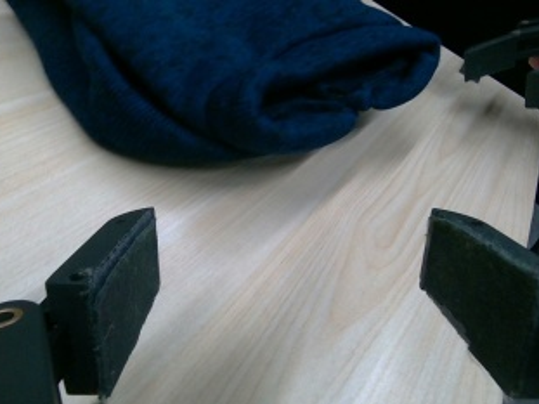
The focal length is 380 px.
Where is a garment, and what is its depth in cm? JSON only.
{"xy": [236, 70], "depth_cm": 15.8}
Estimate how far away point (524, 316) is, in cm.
6.4
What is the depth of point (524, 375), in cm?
6.5
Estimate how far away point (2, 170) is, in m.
0.138
